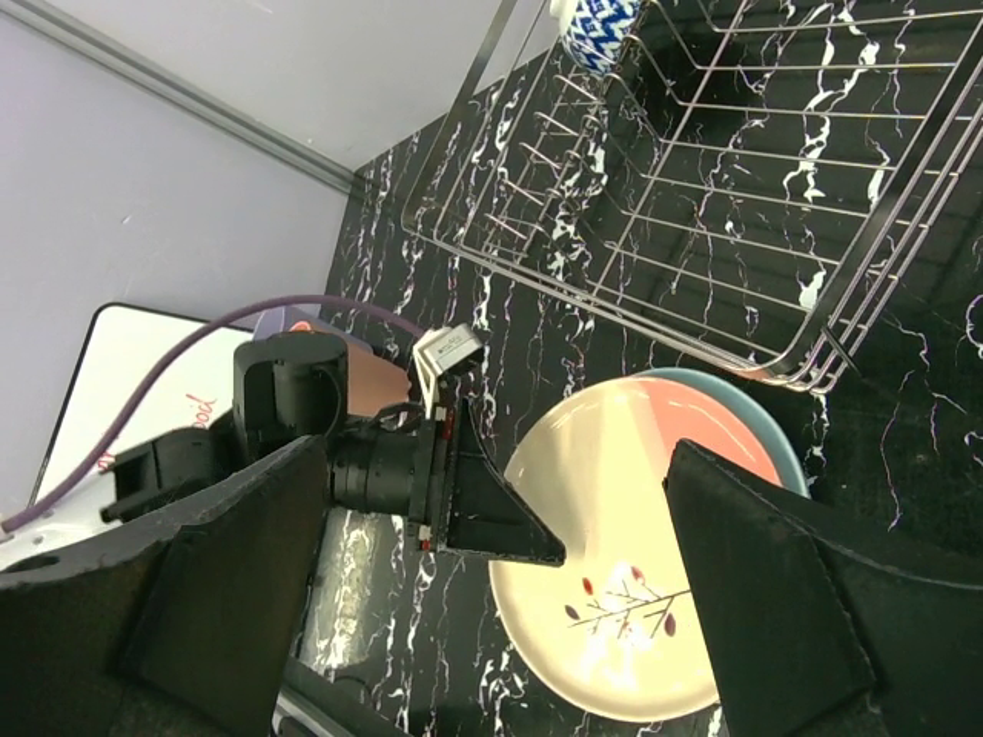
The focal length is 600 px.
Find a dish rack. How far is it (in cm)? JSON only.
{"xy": [731, 198], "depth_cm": 43.0}
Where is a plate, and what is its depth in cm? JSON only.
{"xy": [602, 625], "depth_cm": 39.0}
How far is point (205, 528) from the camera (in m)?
0.09
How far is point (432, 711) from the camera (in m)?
0.51
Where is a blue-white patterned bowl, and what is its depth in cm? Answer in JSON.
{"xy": [595, 26], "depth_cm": 45.9}
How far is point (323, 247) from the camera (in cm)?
95.0
